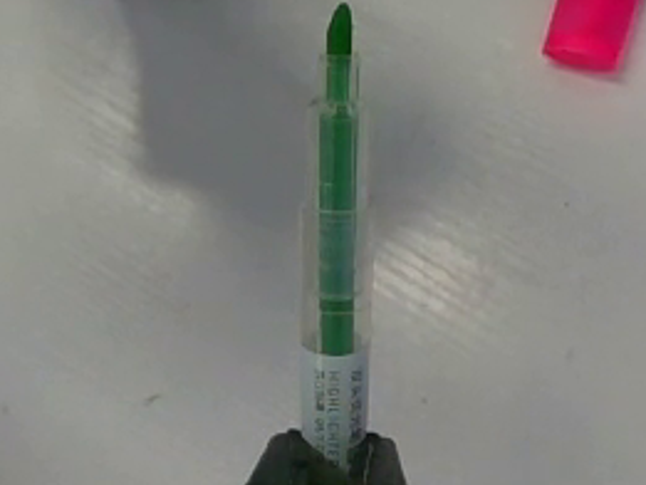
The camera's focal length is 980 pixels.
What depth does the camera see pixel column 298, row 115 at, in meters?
About 0.36 m from the camera.
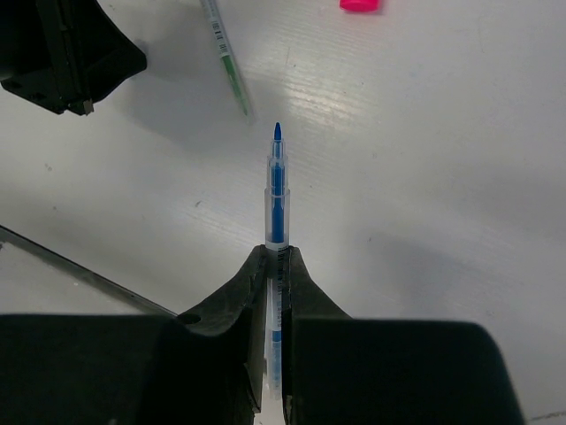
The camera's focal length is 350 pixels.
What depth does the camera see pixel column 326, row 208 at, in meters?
About 0.27 m from the camera.
